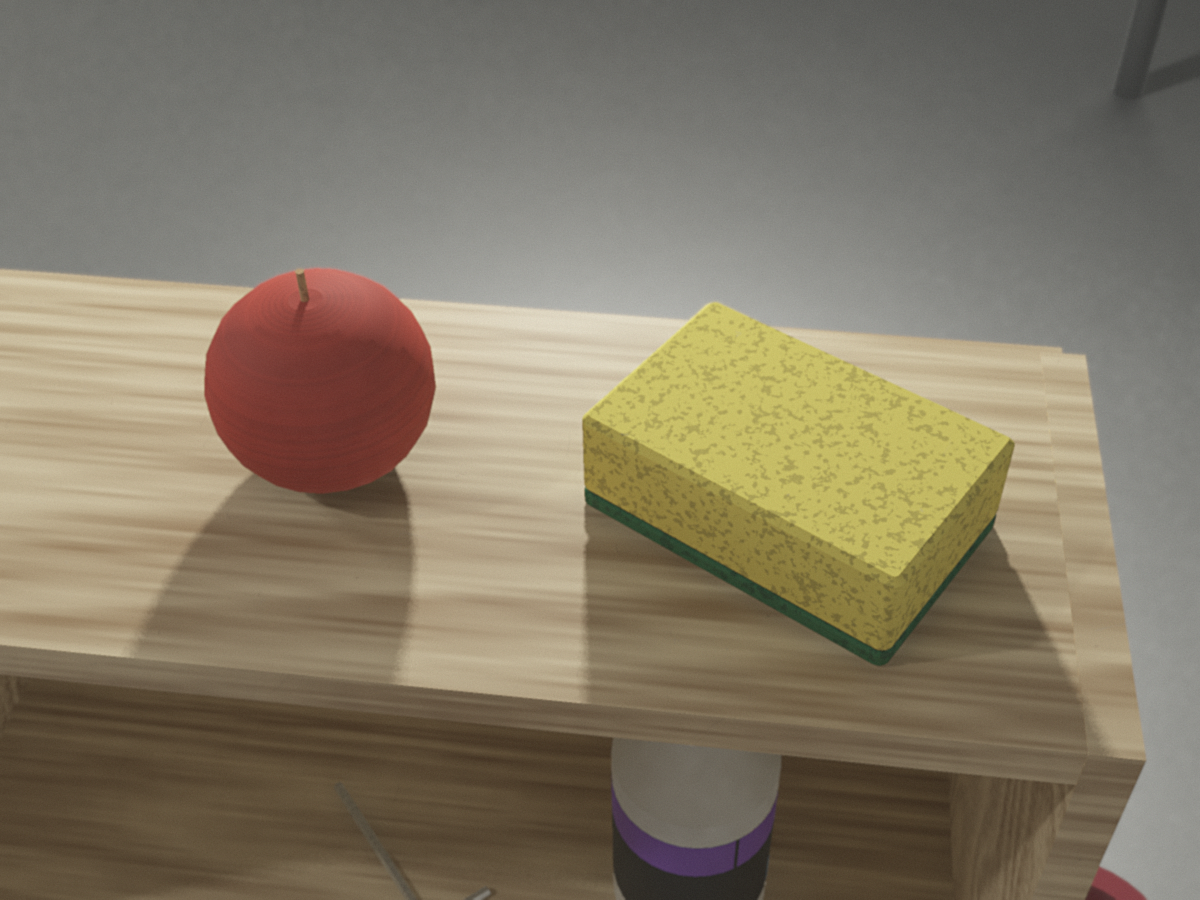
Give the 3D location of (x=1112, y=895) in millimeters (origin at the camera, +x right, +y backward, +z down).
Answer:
(275, -793, 239)

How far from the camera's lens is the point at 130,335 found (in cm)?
50.7

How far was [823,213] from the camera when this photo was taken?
4.161 ft

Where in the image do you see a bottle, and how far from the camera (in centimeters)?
(691,821), 50.1 centimeters

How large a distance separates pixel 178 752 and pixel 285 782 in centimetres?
5.0

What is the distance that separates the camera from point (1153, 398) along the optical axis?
1.100 metres

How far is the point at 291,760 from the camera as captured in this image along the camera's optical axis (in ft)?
2.060

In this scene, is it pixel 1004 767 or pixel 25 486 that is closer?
pixel 1004 767

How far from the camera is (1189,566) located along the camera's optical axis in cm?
98.5

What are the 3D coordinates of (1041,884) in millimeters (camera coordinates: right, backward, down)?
(129, -431, 127)

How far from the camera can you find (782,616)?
1.369ft

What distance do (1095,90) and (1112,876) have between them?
2.789ft

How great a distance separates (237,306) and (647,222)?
86.1 cm

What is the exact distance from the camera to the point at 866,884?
58.4 cm

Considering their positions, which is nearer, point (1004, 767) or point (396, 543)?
point (1004, 767)

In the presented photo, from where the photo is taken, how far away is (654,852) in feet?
1.707

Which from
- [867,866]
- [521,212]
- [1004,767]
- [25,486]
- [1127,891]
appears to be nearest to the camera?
[1004,767]

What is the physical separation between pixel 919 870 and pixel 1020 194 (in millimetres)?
832
